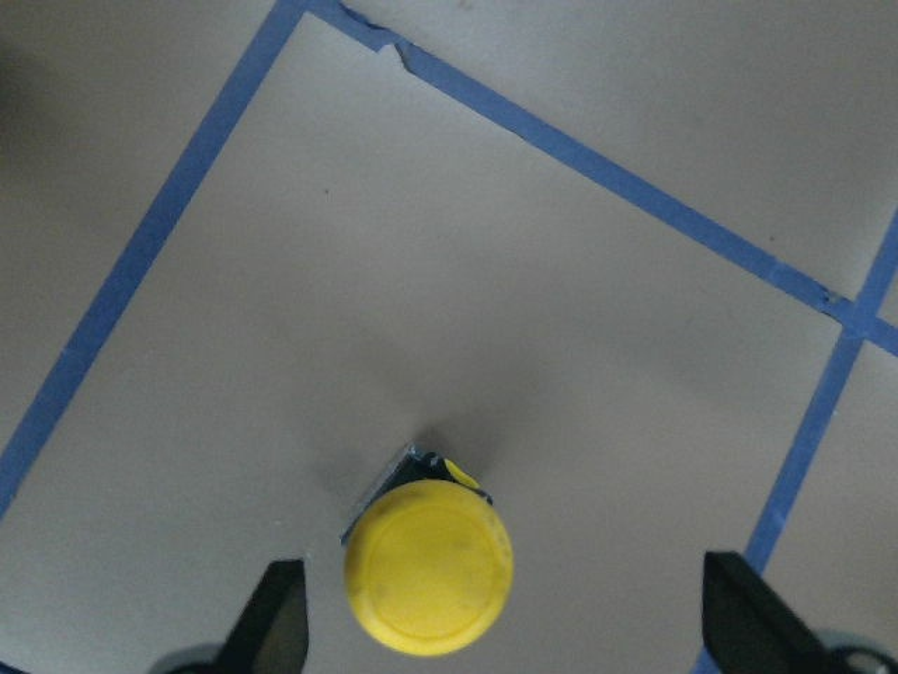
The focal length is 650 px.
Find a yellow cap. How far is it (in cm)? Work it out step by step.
Pixel: (428, 569)
Opposite edges: (344, 567), (512, 567)
Apparent size = 512 - 344 = 168 px
Actual size ≈ 4.3 cm
Distance from the camera = focal length * actual size / apparent size = 650 * 4.3 / 168 = 16.6 cm
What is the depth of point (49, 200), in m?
0.216
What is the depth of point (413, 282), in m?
0.229
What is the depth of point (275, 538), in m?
0.217
